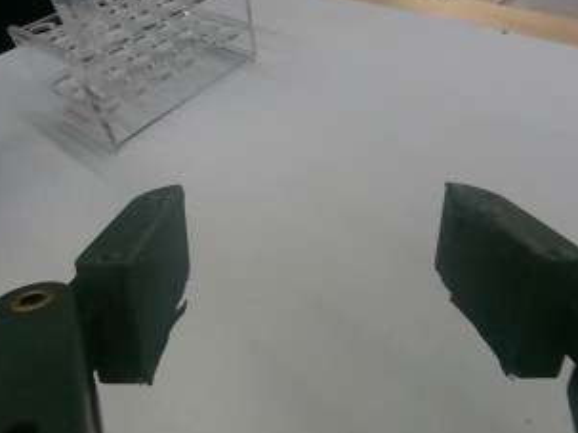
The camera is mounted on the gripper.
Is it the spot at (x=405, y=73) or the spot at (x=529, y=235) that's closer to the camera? spot at (x=529, y=235)
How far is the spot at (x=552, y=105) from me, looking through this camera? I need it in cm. 29.0
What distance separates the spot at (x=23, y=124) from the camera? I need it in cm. 32.9
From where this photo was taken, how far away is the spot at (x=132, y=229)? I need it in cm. 8.0
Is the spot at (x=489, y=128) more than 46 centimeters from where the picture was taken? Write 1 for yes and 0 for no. 0
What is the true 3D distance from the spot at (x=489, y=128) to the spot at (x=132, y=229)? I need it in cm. 26.6
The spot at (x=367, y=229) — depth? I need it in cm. 23.1
